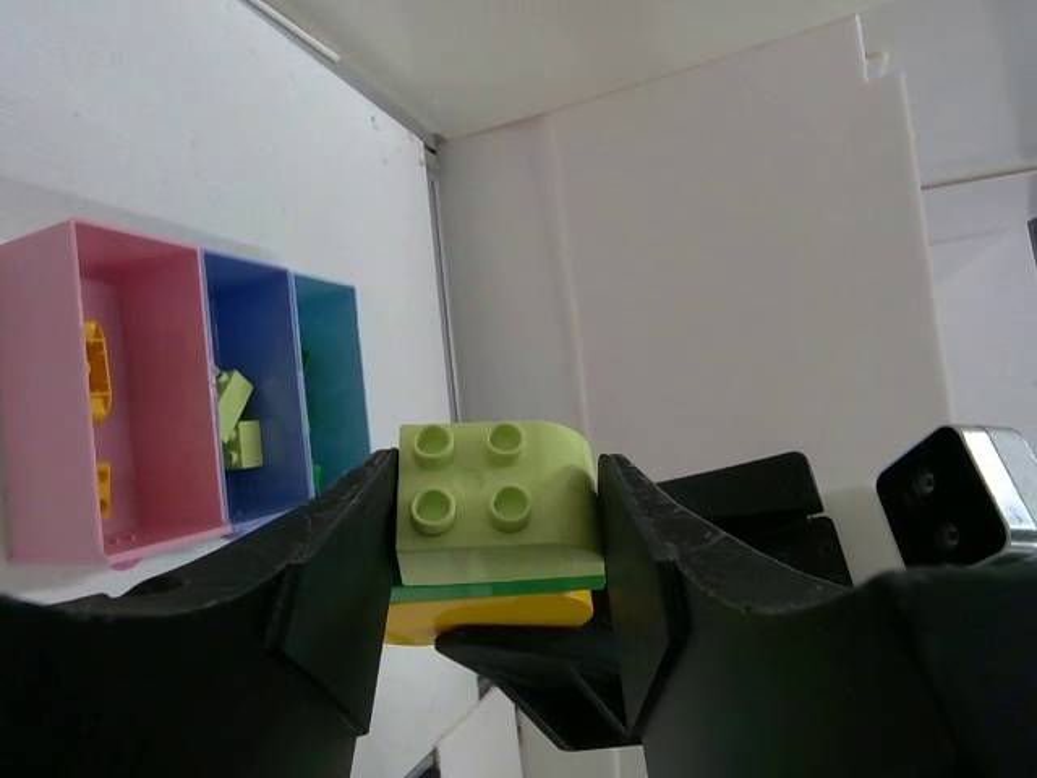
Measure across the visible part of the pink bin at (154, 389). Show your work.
Physical span: about 16.8 cm
Opposite edges: (92, 224), (121, 561)
Span in pixels = sqrt((121 - 92)^2 + (561 - 224)^2) = 338 px
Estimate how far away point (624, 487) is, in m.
0.120
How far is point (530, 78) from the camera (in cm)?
74.9
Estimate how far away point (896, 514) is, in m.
0.209
